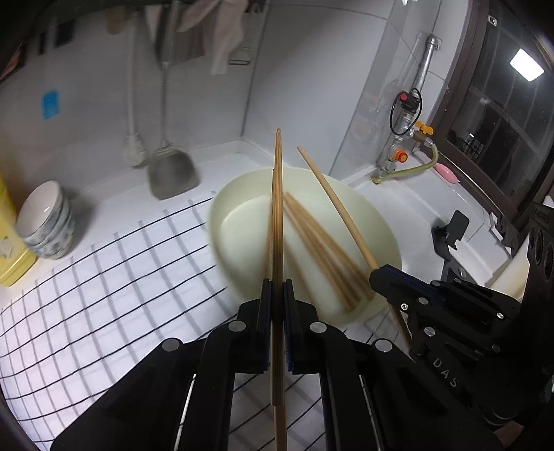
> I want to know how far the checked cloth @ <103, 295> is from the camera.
0.218 m
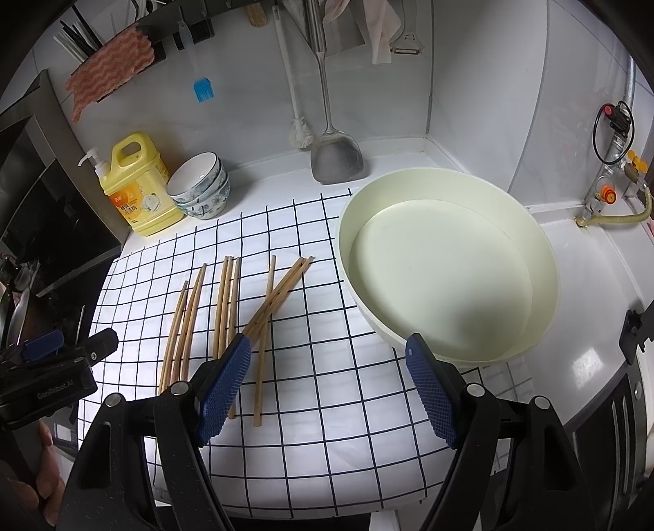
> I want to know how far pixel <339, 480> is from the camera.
0.200 m
